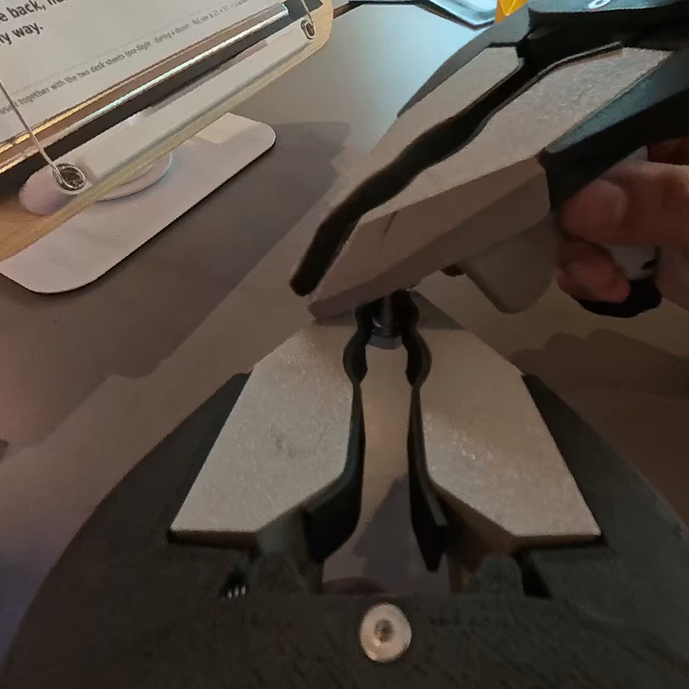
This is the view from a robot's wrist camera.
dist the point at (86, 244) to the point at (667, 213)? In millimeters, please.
332 millimetres
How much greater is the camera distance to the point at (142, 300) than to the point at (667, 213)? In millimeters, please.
175 millimetres
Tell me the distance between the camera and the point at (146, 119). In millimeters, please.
219 millimetres
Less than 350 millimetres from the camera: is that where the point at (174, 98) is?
yes
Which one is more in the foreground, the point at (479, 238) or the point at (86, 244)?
the point at (479, 238)
